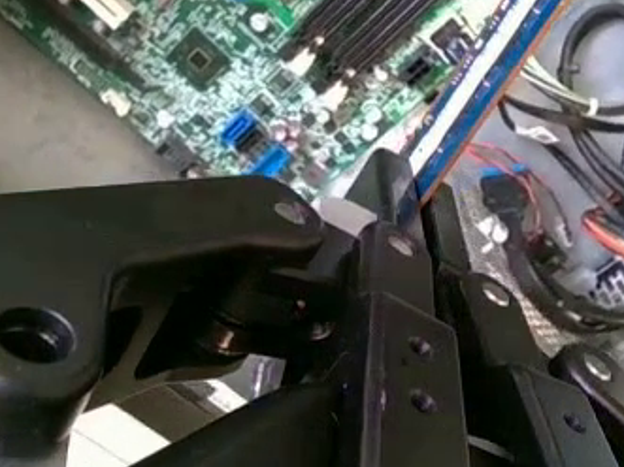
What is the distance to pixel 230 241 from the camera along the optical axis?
3.94 inches

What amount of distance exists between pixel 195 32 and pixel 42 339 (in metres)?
0.287

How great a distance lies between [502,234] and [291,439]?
10.18 inches

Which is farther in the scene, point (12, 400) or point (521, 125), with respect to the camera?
point (521, 125)

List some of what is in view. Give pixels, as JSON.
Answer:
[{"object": "ram", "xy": [509, 16]}]

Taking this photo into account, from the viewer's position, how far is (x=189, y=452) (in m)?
0.072

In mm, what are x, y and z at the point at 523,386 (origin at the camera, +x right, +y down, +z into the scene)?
(27, 20, 94)

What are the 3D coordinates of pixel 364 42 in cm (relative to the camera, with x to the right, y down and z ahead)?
(2.4, -8.7, 33.7)

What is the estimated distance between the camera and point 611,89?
360 millimetres

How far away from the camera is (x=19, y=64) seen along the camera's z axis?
333 millimetres

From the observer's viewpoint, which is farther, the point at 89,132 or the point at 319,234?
the point at 89,132

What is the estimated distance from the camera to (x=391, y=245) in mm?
119

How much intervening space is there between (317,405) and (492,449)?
0.92 inches

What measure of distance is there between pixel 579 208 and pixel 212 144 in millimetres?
194

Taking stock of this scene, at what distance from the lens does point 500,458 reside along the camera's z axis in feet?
0.291

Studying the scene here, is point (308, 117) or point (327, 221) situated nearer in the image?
point (327, 221)

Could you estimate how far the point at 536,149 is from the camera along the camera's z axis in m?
0.377

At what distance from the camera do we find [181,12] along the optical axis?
13.36 inches
